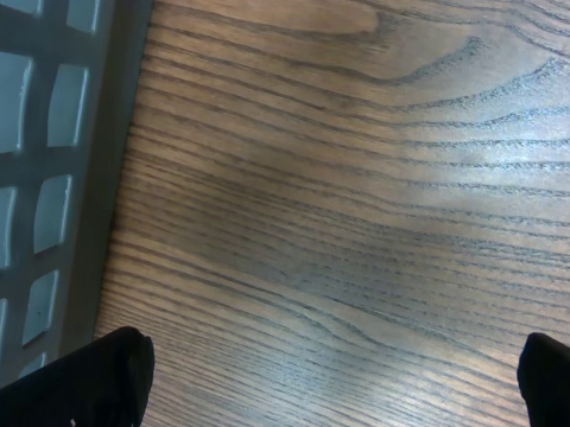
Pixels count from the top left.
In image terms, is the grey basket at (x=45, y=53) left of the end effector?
yes
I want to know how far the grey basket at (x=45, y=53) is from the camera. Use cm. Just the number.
10.7
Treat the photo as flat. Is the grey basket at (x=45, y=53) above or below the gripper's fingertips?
above
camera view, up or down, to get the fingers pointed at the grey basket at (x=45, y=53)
up
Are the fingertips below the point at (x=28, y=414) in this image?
no
